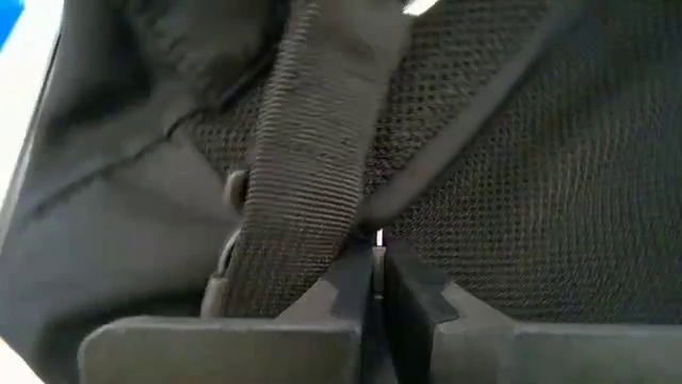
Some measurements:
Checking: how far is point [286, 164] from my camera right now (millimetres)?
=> 97 mm.
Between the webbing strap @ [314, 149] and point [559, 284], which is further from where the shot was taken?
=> Point [559, 284].
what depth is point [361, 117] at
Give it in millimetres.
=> 107 mm.
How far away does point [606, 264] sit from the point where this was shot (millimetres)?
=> 128 mm.
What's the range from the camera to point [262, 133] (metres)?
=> 0.095 m.
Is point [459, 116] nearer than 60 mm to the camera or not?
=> Nope.
